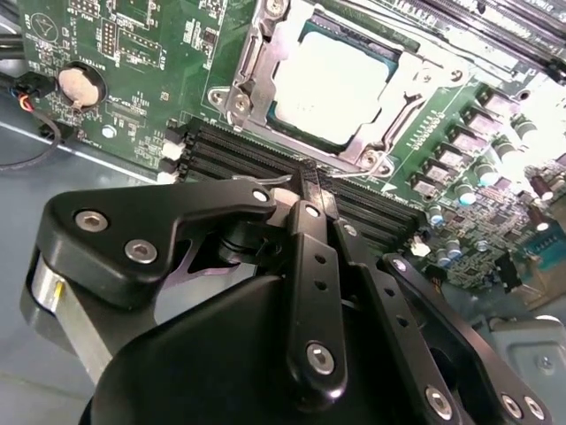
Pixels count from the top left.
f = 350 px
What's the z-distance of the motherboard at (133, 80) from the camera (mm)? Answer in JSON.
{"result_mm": 174}
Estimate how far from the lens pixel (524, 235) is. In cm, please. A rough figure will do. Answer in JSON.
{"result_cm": 20}
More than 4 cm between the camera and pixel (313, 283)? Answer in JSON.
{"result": true}
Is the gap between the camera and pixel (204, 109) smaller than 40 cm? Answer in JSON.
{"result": true}
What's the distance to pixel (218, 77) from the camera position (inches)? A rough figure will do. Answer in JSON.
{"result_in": 7}
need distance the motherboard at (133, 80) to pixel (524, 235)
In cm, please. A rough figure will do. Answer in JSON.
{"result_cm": 23}
